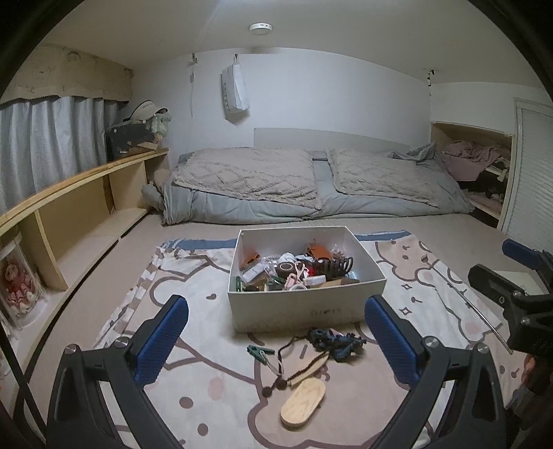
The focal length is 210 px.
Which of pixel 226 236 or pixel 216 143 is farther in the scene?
pixel 216 143

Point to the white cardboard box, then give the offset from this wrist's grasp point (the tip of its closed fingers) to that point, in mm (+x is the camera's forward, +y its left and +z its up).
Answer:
[297, 311], offset (243, -42, -102)

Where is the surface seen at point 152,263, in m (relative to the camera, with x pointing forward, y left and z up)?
(0.533, 0.348, -0.076)

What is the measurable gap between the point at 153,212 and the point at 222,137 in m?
0.597

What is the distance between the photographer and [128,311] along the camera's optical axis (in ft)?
1.202

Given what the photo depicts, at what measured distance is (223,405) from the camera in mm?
242

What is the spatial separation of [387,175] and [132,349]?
1.215 m

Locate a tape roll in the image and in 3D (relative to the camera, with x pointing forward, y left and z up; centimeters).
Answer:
(286, 267), at (50.1, -2.8, -7.2)

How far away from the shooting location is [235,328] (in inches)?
15.74

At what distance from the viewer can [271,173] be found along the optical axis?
98.2 centimetres

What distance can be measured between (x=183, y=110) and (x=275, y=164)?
0.692m

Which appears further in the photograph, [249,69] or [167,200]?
[249,69]

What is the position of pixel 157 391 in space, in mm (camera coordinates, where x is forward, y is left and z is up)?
(236, 190, -251)

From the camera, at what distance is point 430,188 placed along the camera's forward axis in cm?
99.5

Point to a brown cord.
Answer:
[279, 357]

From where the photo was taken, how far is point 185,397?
0.789 ft

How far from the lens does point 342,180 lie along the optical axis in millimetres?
1011

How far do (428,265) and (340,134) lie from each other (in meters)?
0.980

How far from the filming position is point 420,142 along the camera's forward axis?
1253mm

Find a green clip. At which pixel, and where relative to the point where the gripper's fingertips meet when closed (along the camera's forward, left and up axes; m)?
(259,352), offset (0.211, 0.028, -0.172)

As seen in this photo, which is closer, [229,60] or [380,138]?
[229,60]

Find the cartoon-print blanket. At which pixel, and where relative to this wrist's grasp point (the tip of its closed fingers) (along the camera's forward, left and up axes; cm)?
[193, 297], offset (34.1, 19.4, -11.1)
